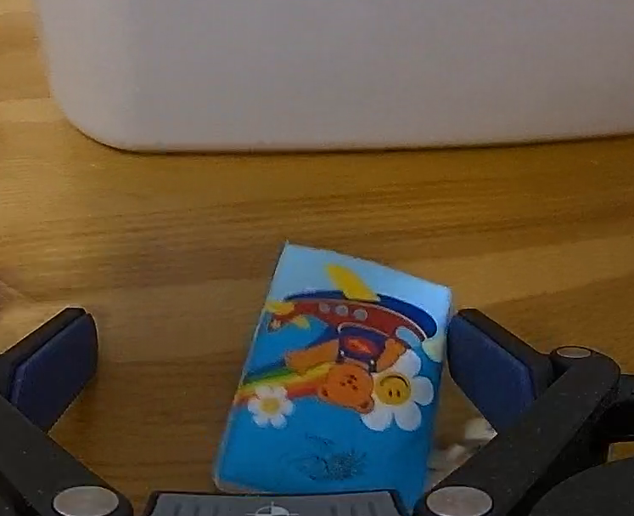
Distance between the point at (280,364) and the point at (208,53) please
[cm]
Approximately 7.7 cm.
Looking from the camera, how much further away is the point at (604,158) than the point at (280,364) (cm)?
About 10.5 cm further away.
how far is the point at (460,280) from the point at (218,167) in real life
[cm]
~8.4 cm
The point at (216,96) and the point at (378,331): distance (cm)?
They're about 7.7 cm apart.
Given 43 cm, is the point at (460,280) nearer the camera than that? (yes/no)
Yes
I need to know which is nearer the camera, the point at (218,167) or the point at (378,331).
Looks like the point at (378,331).
